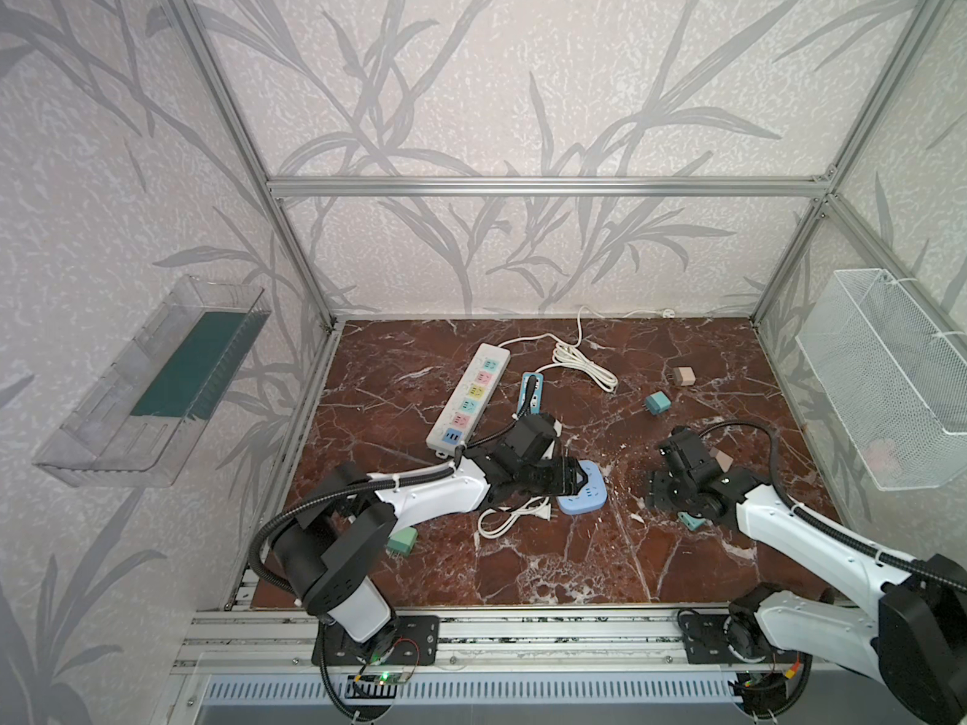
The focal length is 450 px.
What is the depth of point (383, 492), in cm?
49.2
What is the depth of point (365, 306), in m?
1.26
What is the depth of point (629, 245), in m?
1.12
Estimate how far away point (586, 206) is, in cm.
104.1
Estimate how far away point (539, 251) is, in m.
1.13
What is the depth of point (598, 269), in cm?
118.4
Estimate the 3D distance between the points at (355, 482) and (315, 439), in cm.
60.4
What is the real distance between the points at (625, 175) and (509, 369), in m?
0.52
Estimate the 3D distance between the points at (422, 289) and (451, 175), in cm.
34.7
